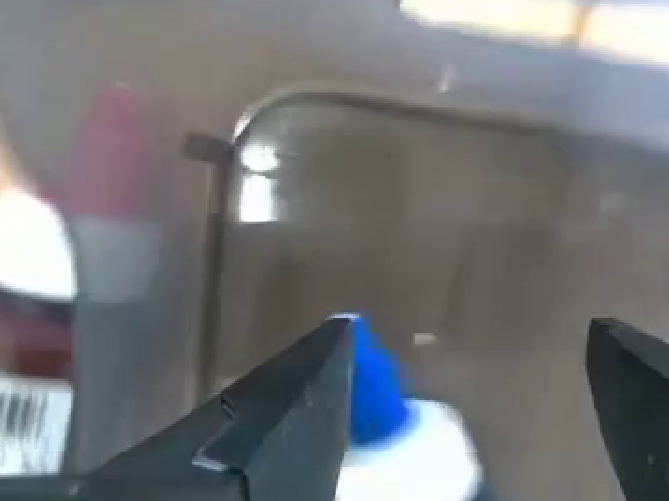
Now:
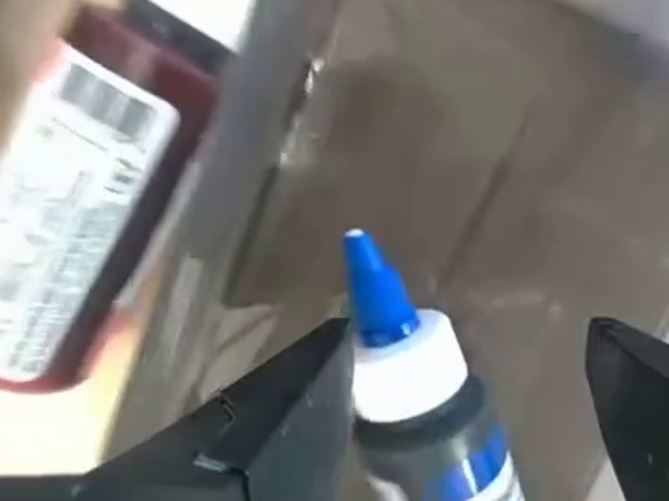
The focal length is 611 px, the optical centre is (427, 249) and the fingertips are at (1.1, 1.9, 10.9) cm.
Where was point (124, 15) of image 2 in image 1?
out of view
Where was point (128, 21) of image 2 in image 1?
out of view
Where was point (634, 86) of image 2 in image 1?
[571, 175]
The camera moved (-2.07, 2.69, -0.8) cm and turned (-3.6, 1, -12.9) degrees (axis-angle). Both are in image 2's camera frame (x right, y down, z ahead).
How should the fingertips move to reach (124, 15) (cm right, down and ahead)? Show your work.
In image 1: out of view, so can't triangulate
Estimated depth ≈ 11.5 cm
Right of the camera = (x - centre x) · depth / focal length = (124 - 427) · 11.5 / 611 = -5.7 cm
Down from the camera = (y - centre y) · depth / focal length = (15 - 249) · 11.5 / 611 = -4.4 cm
From the fingertips = (right, down, depth) - fingertips = (-5.7, -4.4, 11.5) - (1.1, 1.9, 10.9) = (-6.8, -6.3, 0.6) cm
If I closed now, would that point be between the fingertips? no
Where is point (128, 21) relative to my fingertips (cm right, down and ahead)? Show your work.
In image 1: out of view, so can't triangulate
Estimated depth ≈ 11.4 cm
Right of the camera = (x - centre x) · depth / focal length = (128 - 427) · 11.4 / 611 = -5.6 cm
Down from the camera = (y - centre y) · depth / focal length = (21 - 249) · 11.4 / 611 = -4.3 cm
From the fingertips = (right, down, depth) - fingertips = (-5.6, -4.3, 11.4) - (1.1, 1.9, 10.9) = (-6.7, -6.2, 0.5) cm
If I closed now, would that point be between the fingertips? no
